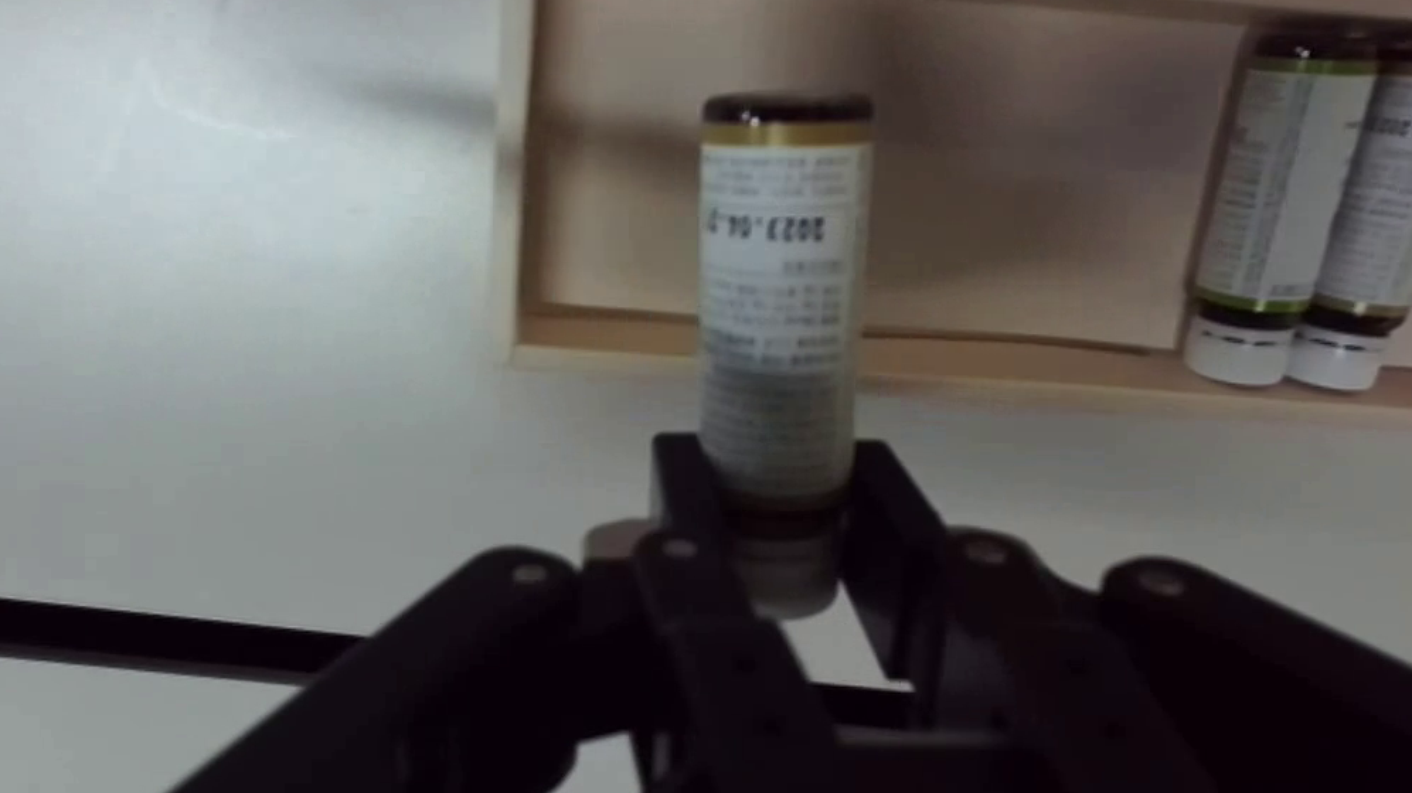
<question>Compute the depth of the bottle at (1310, 72) in camera coordinates. I need it in cm.</question>
<answer>22.1 centimetres</answer>
<question>Actual length of the bottle at (1310, 72), please. I need it in cm.</question>
<answer>8.0 centimetres</answer>
